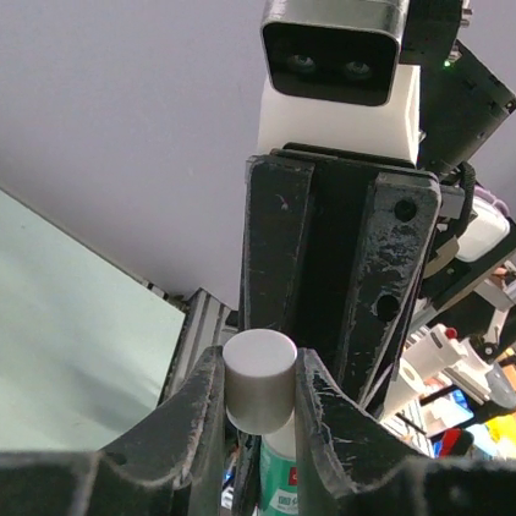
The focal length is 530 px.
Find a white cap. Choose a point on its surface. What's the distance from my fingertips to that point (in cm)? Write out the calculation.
Where the fingertips would meet: at (266, 361), depth ~ 14.9 cm
White cap: at (258, 349), depth ~ 13.7 cm
Ahead = object depth - fingertip depth = 13.7 - 14.9 = -1.2 cm
Right of the fingertips ~ -0.2 cm
Down from the fingertips ~ -0.5 cm
Distance = sqrt(ahead**2 + right**2 + down**2) = sqrt((-1.2)**2 + (-0.2)**2 + (-0.5)**2) = 1.3 cm
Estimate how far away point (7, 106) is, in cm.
74.7
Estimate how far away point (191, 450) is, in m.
0.08
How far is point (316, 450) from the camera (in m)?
0.08
